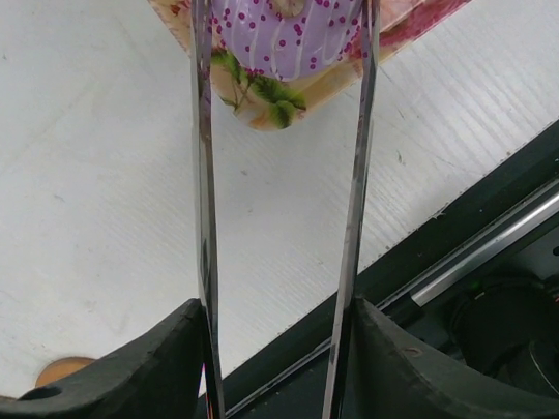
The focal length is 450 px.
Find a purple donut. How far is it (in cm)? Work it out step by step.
Pixel: (284, 47)
Edges: (223, 40), (350, 40)
Apparent span = 350 - 223 = 127 px
Actual span: about 5.6 cm
Distance = focal length * actual span / apparent span = 450 * 5.6 / 127 = 19.8 cm
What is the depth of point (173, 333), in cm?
10.7
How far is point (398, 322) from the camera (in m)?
0.302
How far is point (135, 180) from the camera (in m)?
0.271
